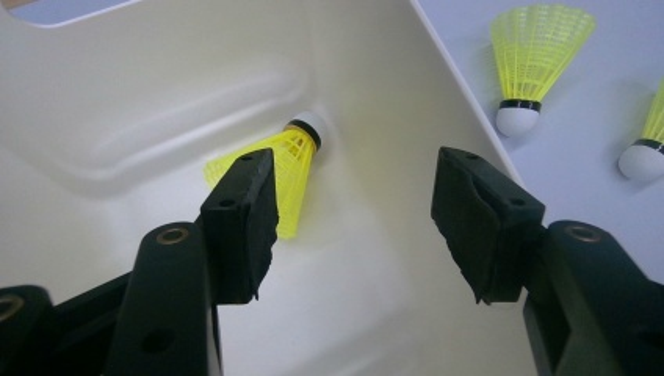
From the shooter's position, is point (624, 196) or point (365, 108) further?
point (624, 196)

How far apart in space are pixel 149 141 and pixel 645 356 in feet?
0.837

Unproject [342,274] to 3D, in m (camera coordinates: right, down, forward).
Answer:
(0.007, 0.057, 0.223)

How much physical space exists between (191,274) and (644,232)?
1.030ft

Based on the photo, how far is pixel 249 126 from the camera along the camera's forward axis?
240 millimetres

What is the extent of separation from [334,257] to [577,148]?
8.02 inches

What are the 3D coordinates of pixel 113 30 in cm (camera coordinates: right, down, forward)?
(-11.1, -8.0, 17.0)

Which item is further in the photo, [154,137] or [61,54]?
[154,137]

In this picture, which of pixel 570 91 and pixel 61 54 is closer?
pixel 61 54

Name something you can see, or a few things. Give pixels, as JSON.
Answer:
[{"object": "yellow shuttlecock", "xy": [274, 168]}]

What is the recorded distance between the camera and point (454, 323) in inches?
8.76

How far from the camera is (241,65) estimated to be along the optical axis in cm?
23.4

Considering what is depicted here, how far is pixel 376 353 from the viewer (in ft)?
0.702

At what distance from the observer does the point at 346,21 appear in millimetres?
154

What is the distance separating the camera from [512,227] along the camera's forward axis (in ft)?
0.246

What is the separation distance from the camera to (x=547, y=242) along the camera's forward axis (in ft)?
0.239

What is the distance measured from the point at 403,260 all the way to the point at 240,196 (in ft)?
0.559

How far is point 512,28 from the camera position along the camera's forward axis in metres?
0.225
